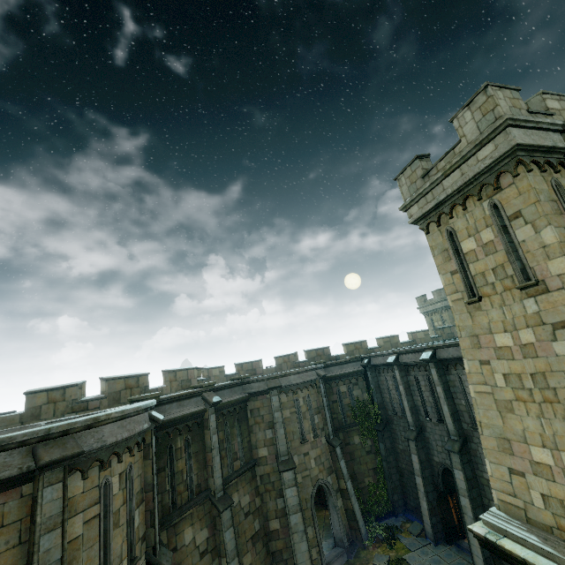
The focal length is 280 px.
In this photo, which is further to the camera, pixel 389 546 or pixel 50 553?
pixel 389 546

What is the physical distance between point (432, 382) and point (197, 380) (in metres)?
14.6

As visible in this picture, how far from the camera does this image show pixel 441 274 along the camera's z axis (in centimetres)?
988

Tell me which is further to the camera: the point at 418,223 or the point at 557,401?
the point at 418,223

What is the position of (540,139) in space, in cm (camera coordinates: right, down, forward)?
(683, -377, 747)

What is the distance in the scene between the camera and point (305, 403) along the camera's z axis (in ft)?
59.7

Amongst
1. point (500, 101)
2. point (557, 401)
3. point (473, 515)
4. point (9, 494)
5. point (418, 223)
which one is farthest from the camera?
point (473, 515)

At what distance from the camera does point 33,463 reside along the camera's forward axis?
6324mm

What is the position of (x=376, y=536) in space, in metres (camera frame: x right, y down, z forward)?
(5.66, 15.27, 17.00)

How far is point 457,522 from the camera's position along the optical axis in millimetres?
15352

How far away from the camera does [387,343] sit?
2761 cm

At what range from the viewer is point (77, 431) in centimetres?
712

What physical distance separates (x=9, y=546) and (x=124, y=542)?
3070mm

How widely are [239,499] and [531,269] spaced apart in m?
16.1

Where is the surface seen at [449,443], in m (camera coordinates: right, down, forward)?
(8.67, 8.35, 14.63)

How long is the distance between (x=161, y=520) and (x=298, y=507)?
25.1ft

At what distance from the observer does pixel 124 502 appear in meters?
8.23

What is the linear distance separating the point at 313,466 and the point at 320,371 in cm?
571

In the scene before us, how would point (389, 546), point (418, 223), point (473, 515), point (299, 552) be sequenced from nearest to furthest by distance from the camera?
1. point (418, 223)
2. point (473, 515)
3. point (299, 552)
4. point (389, 546)

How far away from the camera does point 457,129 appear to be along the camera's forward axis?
338 inches

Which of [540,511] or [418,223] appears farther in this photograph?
[418,223]

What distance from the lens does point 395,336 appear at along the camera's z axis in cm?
2809

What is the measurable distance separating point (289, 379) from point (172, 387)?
23.5 feet
